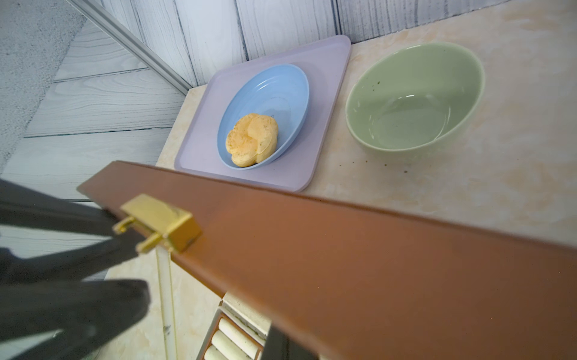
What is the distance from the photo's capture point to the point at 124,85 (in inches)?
20.37

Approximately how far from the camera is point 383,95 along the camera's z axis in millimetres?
236

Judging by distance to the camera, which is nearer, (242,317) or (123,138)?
(242,317)

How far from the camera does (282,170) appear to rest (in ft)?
1.004

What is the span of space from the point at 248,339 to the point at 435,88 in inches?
11.74

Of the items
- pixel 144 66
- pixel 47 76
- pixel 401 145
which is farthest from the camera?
pixel 144 66

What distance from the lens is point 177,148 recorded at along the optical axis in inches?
20.29

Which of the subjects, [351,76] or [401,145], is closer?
[401,145]

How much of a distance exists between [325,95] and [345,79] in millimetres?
38

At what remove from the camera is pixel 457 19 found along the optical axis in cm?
25.3

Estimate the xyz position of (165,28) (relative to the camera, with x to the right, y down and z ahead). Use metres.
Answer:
(-0.266, -0.335, 0.448)

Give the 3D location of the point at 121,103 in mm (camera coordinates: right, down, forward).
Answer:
(-421, -208, 519)

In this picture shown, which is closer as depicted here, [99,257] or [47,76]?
[99,257]

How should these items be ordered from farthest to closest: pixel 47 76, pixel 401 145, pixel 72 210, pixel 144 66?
pixel 144 66 → pixel 47 76 → pixel 401 145 → pixel 72 210

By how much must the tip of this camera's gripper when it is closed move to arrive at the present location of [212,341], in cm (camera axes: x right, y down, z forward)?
(-7.6, 9.6, 11.4)

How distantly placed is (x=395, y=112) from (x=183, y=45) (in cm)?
49.8

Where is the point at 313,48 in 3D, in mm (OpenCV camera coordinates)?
(50, -231, 352)

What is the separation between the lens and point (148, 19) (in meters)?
0.443

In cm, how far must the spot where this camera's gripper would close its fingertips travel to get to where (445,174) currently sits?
20.6

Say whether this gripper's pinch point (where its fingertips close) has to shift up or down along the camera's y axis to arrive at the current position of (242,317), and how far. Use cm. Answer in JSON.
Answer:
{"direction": "down", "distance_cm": 6.8}

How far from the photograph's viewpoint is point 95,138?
1.629 feet

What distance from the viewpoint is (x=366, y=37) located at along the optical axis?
327mm

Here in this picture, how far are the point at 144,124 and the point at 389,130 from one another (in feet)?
2.021

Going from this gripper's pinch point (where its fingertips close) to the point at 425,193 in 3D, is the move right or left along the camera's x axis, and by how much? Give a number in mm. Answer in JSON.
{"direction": "right", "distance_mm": 144}

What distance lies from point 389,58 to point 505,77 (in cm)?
12.1

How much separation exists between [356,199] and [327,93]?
166 mm

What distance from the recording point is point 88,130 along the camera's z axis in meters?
0.486
